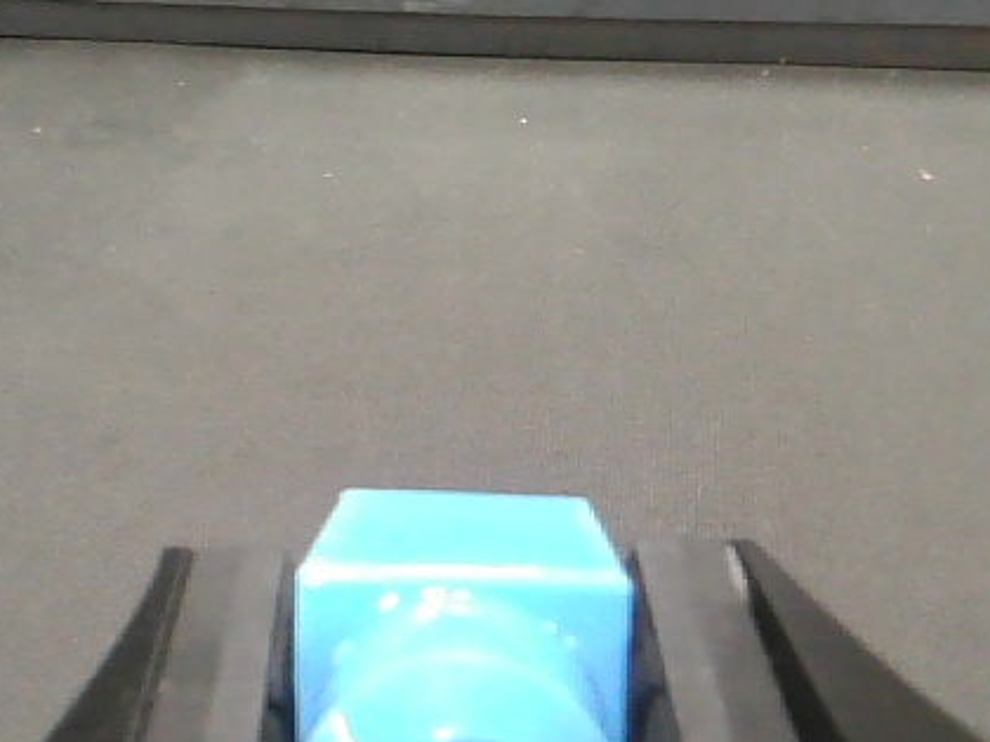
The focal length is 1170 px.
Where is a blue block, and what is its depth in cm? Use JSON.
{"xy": [460, 601], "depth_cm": 10.4}
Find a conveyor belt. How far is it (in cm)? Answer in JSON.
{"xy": [456, 260], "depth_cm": 79.2}
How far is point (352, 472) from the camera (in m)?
0.625
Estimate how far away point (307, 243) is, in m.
0.816
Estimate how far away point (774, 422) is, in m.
0.645
